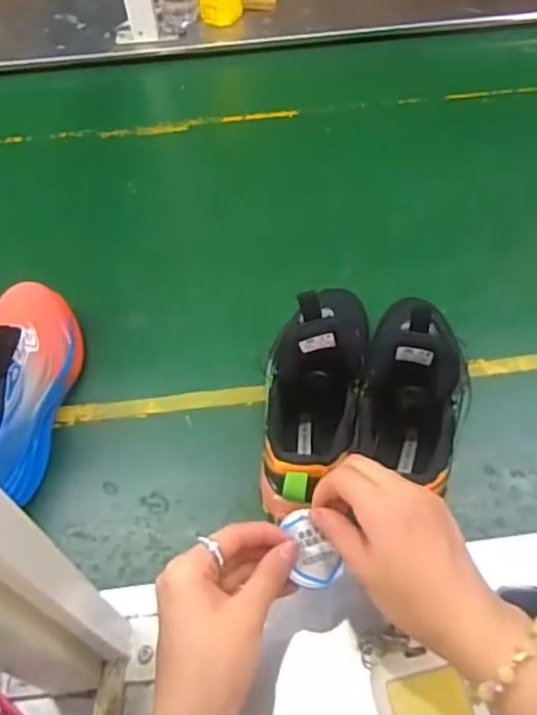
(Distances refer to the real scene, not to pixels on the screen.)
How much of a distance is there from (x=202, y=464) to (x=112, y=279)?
25.9cm

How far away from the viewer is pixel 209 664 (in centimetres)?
36.1

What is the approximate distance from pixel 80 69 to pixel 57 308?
0.547 meters

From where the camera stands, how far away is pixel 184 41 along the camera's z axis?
101.3 cm

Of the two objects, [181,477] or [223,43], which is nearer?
[181,477]

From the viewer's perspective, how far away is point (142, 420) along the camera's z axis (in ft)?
2.014

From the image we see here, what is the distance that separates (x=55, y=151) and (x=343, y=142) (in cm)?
41.9

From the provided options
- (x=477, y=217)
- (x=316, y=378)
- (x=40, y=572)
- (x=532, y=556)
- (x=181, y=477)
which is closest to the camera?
(x=40, y=572)

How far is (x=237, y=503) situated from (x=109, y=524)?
0.357ft

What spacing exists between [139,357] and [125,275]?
0.113 m

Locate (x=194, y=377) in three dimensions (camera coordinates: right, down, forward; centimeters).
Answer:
(-7.7, 1.8, 67.1)

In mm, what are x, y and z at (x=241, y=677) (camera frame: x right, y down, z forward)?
(-13, 169, 368)

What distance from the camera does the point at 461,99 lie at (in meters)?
0.888

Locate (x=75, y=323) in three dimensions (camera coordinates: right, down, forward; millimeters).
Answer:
(-199, -38, 658)

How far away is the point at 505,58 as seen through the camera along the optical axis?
952mm

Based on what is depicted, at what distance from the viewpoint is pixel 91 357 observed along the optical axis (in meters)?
0.662

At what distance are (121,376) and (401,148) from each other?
18.28 inches

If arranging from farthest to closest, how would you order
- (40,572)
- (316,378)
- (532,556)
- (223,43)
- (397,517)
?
(223,43), (532,556), (316,378), (397,517), (40,572)

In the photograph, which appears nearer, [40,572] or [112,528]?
[40,572]

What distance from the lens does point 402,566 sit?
1.204 ft

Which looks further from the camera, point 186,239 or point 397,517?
point 186,239

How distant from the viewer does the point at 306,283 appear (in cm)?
70.5

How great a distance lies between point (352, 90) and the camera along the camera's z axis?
3.150ft
